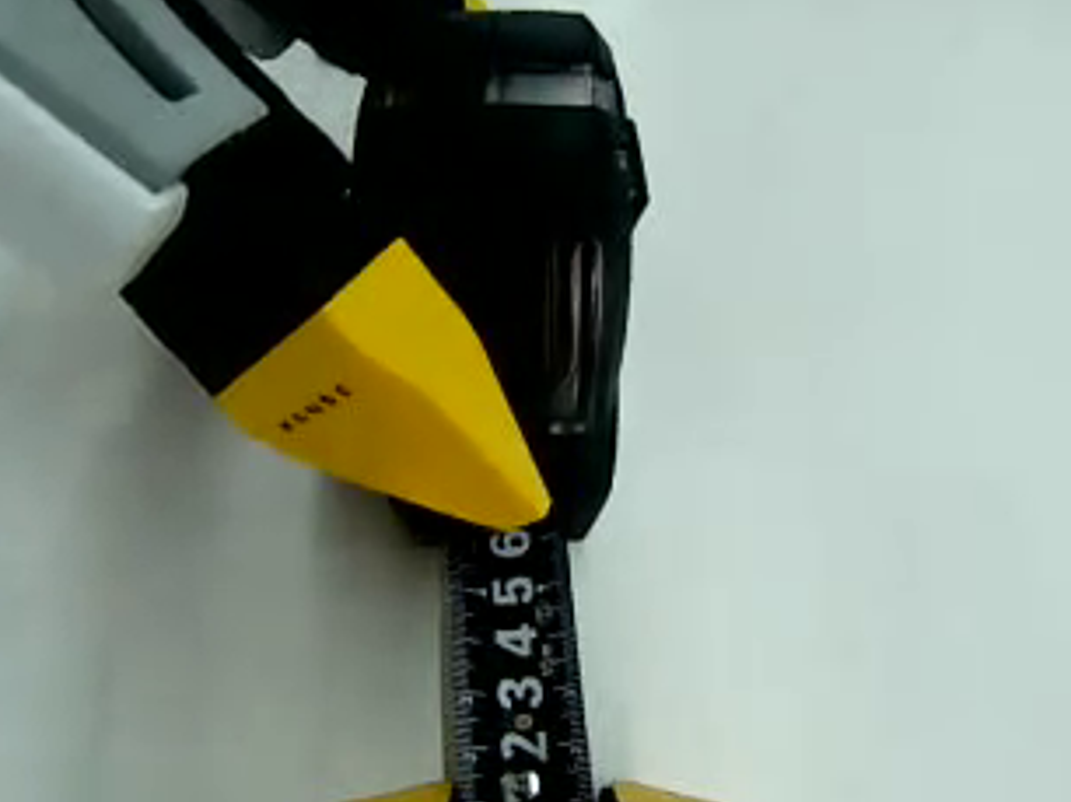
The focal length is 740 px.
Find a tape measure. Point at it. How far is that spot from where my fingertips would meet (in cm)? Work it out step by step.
Where the fingertips would meet: at (565, 776), depth ~ 12.5 cm
Tape measure: at (523, 782), depth ~ 11.1 cm
Ahead = object depth - fingertip depth = 11.1 - 12.5 = -1.4 cm
Right of the fingertips ~ -0.7 cm
Down from the fingertips ~ -0.6 cm
Distance = sqrt(ahead**2 + right**2 + down**2) = sqrt((-1.4)**2 + (-0.7)**2 + (-0.6)**2) = 1.7 cm
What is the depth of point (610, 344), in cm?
11.3
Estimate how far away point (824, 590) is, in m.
0.147
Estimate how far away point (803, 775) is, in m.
0.127
